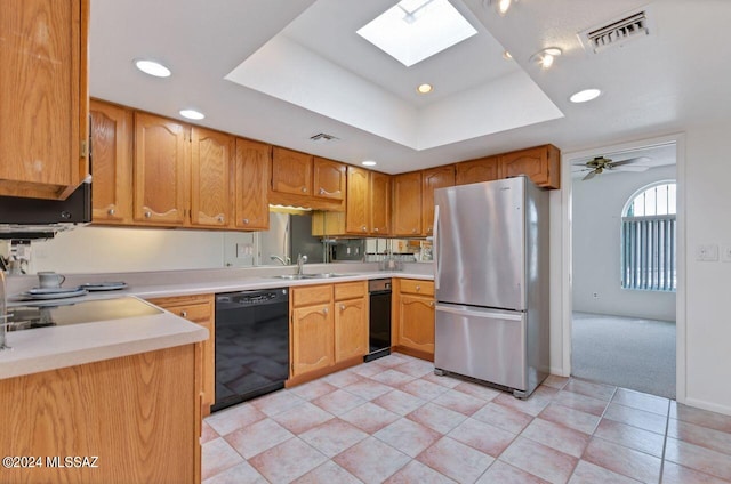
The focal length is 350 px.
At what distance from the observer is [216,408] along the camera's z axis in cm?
239

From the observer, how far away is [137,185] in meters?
2.38

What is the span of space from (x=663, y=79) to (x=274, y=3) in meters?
2.04

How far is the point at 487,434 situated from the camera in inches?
83.5

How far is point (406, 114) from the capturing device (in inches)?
121

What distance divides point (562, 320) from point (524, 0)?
9.06ft

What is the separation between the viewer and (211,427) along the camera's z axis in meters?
2.18

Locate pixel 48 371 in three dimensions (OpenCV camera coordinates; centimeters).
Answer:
(-79, 32, 86)

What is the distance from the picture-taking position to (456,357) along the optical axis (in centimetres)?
299

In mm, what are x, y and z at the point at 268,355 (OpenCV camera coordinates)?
(-740, 871, 2660)

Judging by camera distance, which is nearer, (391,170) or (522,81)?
(522,81)

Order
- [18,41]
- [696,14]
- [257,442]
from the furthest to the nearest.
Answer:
[257,442] > [696,14] > [18,41]

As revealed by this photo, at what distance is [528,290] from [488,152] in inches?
53.5

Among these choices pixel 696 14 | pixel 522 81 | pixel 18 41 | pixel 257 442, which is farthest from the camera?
pixel 522 81

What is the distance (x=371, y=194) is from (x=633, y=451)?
306 centimetres

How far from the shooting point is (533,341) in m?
2.79

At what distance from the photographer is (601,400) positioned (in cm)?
262

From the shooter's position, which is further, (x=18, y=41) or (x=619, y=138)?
(x=619, y=138)

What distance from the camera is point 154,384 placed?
1010mm

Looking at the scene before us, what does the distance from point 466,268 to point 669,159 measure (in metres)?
4.33

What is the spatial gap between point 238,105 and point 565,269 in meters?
3.02

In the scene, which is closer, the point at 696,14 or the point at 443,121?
the point at 696,14

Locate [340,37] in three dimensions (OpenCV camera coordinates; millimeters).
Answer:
(-151, -1260, 2133)
